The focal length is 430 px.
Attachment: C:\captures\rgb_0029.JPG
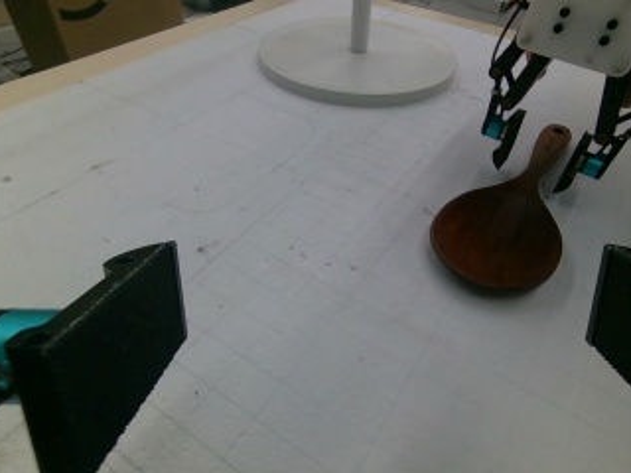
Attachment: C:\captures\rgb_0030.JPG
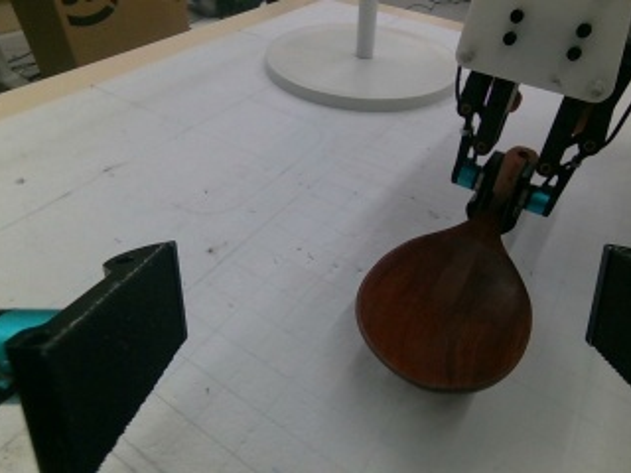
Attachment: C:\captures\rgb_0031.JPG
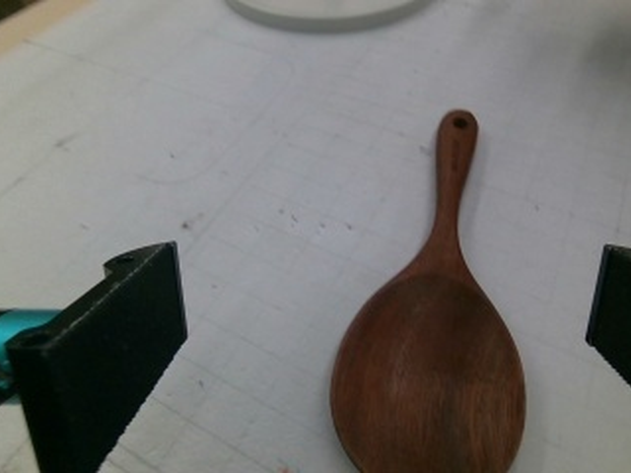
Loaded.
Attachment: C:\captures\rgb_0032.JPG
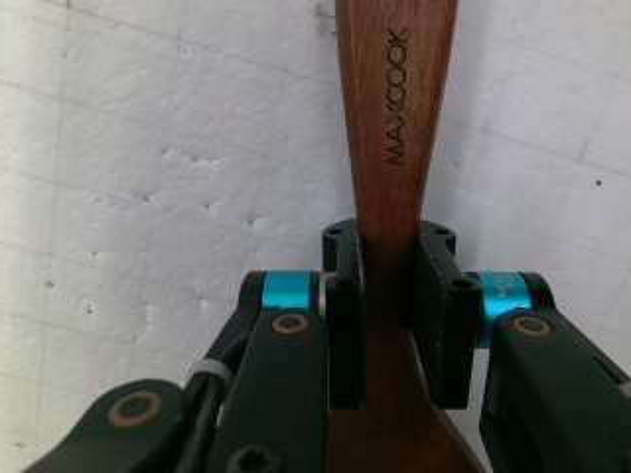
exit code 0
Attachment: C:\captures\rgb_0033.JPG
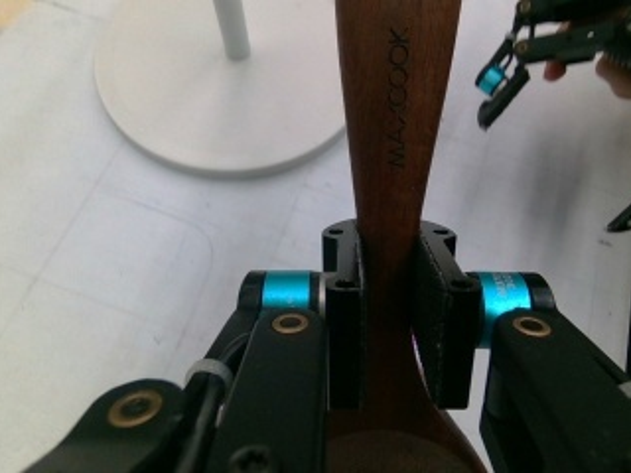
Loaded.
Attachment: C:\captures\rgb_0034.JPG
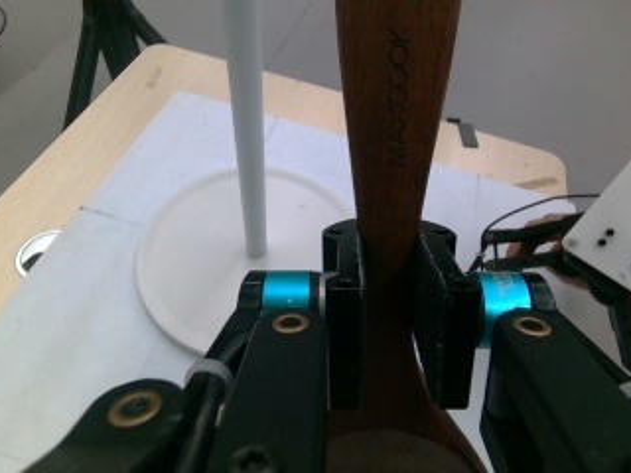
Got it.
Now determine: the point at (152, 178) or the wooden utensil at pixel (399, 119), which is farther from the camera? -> point at (152, 178)
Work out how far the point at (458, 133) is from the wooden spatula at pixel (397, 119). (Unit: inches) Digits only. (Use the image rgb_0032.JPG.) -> 1.2
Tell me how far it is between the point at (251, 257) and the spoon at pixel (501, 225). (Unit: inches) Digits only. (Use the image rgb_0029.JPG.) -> 6.0
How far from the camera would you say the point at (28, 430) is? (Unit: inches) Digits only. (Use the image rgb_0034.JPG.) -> 12.2
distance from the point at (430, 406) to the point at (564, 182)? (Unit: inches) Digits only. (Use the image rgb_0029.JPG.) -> 7.7
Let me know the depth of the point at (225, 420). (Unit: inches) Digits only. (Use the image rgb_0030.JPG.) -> 7.2
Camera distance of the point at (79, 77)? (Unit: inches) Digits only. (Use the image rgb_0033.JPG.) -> 13.0
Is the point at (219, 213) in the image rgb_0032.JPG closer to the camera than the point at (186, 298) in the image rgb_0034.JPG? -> yes
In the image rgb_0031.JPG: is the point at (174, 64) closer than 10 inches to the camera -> no
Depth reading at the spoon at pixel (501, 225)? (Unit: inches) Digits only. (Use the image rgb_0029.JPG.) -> 10.1
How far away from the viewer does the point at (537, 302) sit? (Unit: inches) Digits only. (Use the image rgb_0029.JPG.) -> 9.0
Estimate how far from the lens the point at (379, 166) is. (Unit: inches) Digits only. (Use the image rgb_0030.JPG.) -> 13.0
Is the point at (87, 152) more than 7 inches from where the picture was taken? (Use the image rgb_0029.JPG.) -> yes
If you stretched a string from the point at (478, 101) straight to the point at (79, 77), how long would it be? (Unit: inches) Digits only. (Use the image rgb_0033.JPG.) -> 12.1
